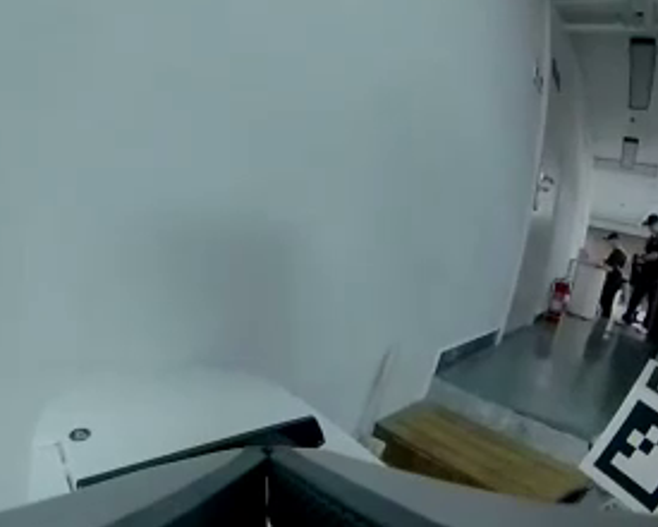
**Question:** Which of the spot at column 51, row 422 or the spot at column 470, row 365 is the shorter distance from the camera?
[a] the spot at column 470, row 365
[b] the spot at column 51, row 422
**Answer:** [b]

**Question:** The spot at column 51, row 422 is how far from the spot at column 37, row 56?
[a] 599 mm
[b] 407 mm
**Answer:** [b]

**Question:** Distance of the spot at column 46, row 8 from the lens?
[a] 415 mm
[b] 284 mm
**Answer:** [b]

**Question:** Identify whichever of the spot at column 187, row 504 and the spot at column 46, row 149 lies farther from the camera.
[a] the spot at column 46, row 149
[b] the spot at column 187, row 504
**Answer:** [a]

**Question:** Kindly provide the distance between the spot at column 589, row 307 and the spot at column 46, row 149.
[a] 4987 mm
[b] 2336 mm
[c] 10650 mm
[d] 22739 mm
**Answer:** [a]

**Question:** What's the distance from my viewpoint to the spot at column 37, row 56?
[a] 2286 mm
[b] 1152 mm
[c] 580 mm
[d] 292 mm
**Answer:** [d]

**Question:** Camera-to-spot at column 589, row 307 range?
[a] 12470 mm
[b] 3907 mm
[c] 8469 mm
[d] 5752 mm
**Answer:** [b]

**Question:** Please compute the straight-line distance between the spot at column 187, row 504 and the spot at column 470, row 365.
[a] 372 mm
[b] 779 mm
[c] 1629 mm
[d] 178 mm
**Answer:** [c]

